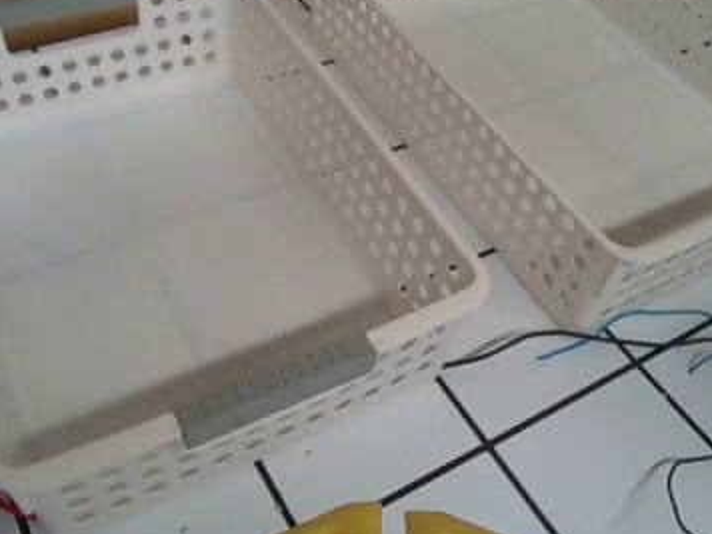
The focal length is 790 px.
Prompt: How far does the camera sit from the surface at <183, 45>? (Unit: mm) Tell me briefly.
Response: I'd estimate 507 millimeters.

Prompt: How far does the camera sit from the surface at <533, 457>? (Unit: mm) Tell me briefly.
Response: I'd estimate 376 millimeters.

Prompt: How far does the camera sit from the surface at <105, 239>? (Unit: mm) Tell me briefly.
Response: I'd estimate 440 millimeters.

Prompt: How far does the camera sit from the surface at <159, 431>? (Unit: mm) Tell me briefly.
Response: I'd estimate 280 millimeters.

